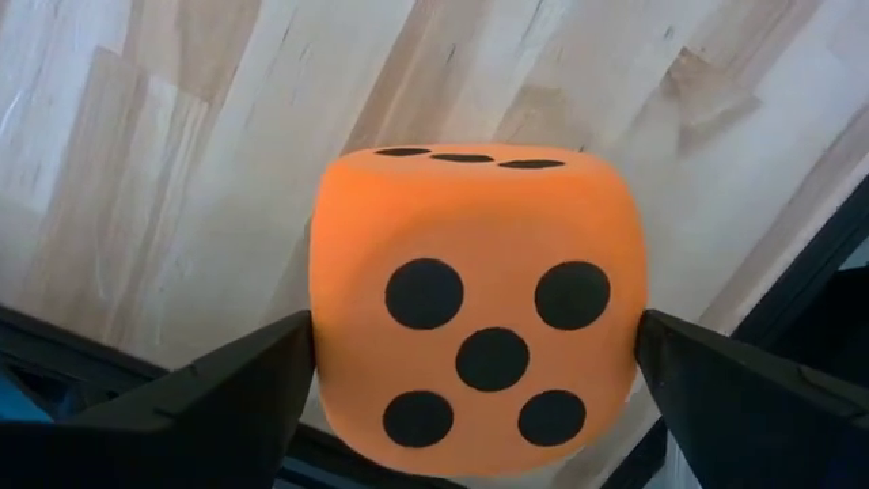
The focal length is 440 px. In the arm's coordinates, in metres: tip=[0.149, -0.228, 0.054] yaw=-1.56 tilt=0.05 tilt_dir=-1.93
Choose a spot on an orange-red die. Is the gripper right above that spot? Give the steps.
Orange-red die: at (478, 257)
Spot straight below the gripper: (479, 325)
Gap right in the image: about -0.002 m
Gap up in the image: about 0.022 m
Image right, in the arm's axes = (cos(yaw), sin(yaw)) = (cos(-1.56), sin(-1.56)) = (0.011, -1.000)
Image up, in the arm's axes = (-sin(yaw), cos(yaw)) = (1.000, 0.011)
Move = gap right * image right + gap up * image up = -0.002 * (0.011, -1.000) + 0.022 * (1.000, 0.011) = (0.022, 0.002) m
Target = tip + move = (0.149, -0.228) + (0.022, 0.002) = (0.171, -0.226) m
Distance to move = sqrt(0.022^2 + 0.002^2) = 0.022 m
Lined up (within 0.02 m)? 0.022 >= 0.02, so no
